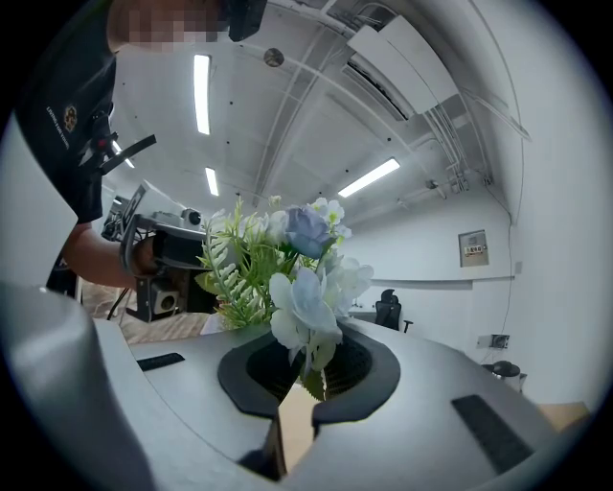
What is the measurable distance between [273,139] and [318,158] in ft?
3.02

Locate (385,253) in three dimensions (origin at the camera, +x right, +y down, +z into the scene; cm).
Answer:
(156.4, 10.5, 301.7)

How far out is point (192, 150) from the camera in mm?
2625

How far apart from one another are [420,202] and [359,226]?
5.666ft

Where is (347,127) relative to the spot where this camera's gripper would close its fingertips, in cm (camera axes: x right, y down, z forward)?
(50.9, -191.4, 171.2)

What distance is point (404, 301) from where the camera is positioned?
2.40m

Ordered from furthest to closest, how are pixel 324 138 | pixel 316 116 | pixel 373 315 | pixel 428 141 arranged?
1. pixel 373 315
2. pixel 324 138
3. pixel 316 116
4. pixel 428 141

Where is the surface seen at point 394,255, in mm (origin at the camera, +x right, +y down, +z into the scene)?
(1662, 140, 2817)

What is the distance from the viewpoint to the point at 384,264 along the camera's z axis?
297.4 centimetres

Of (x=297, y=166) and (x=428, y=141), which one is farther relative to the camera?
(x=297, y=166)

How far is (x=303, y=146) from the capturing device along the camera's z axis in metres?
2.36

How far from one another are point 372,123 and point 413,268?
2524mm

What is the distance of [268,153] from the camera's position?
2.59 meters

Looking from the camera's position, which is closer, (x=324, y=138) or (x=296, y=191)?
(x=324, y=138)

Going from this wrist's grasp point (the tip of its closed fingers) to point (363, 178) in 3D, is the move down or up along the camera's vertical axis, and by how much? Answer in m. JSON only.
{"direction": "up", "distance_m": 1.107}

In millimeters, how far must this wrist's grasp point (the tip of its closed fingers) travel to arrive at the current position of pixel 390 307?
1934

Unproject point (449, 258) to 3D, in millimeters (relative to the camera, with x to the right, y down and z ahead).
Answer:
(2183, 154, 1847)

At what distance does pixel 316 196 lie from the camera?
3794 millimetres

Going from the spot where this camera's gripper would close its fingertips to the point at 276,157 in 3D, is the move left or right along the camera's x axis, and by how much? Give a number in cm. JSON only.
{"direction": "left", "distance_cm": 75.7}

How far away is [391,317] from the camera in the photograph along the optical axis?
2.29 metres

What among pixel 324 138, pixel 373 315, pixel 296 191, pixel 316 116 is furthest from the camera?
pixel 296 191

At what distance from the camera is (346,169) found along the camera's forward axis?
2651 millimetres

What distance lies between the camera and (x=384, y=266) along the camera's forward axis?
2965 millimetres

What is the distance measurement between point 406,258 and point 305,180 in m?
2.81

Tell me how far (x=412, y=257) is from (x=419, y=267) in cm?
23.1

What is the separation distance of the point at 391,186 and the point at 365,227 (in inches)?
53.25

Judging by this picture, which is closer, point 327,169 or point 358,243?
point 327,169
